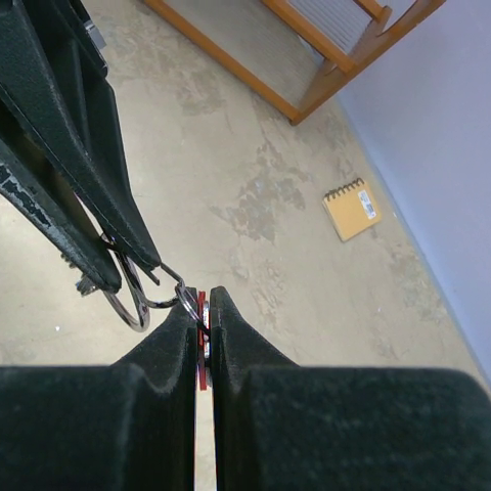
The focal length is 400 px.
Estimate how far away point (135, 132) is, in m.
0.59
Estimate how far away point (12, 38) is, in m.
0.10
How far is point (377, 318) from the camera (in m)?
0.69
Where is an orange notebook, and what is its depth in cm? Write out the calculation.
Position in the image: (350, 205)
Edge pixels: (342, 186), (363, 229)
Span in the image = √((363 − 342)² + (229 − 186)²) = 48 px
True span ≈ 8.4 cm
Distance = focal length × true span ÷ span in the image = 400 × 8.4 ÷ 48 = 70.0 cm
